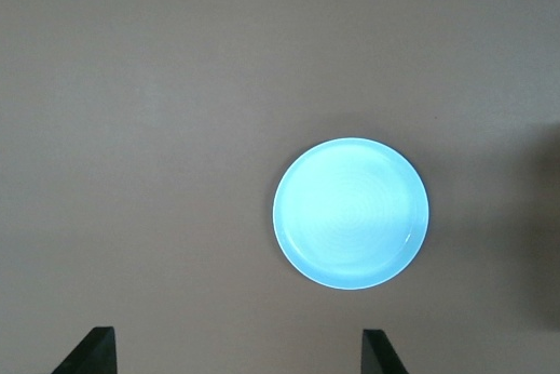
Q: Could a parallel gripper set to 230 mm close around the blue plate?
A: Yep
